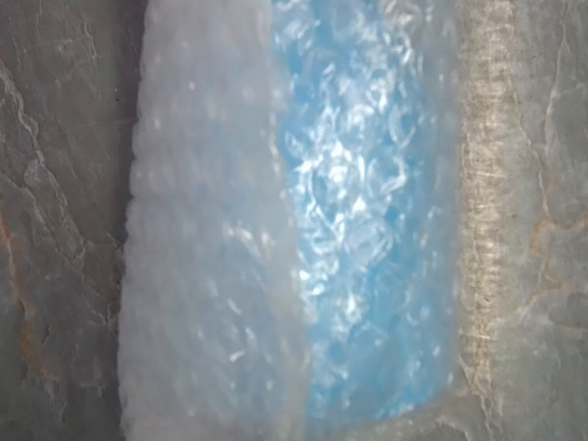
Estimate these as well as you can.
estimated depth of the point at x=100, y=85 - 0.16 m
the point at x=460, y=438 depth (from camera) - 0.17 m
sensor-to-point at x=56, y=202 distance - 0.17 m
the point at x=409, y=429 observed depth - 0.17 m
extra depth of the point at x=587, y=77 over the point at x=299, y=426 - 0.07 m
